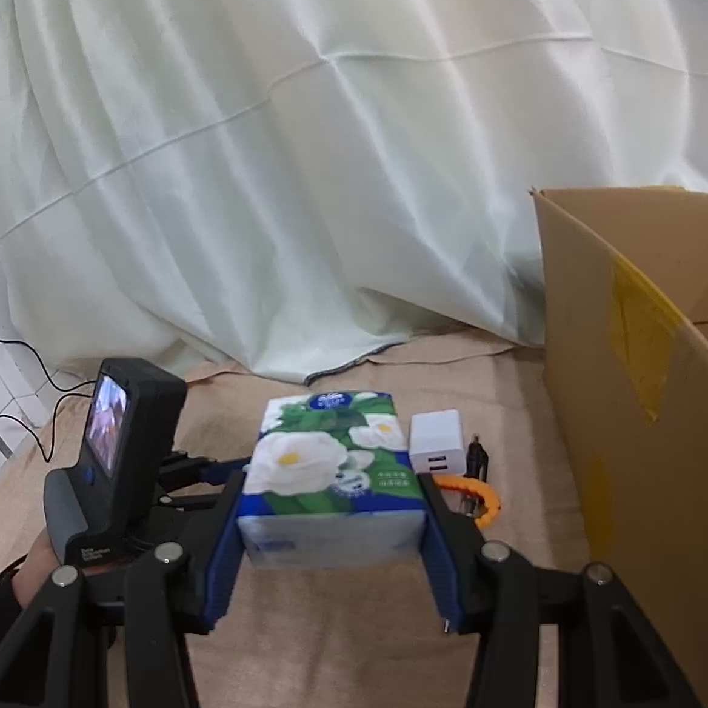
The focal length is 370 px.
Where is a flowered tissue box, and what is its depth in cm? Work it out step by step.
Pixel: (331, 493)
Endpoints: (244, 483), (415, 475)
Size in the image = sqrt((415 - 244)^2 + (483 - 475)^2) = 171 px
Actual size ≈ 5.1 cm
Depth = focal length * actual size / size in the image = 370 * 5.1 / 171 = 11.0 cm
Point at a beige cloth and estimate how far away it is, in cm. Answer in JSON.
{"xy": [328, 665], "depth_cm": 16.6}
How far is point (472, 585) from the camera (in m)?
0.069
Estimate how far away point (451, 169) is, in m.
0.260
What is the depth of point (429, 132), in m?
0.242
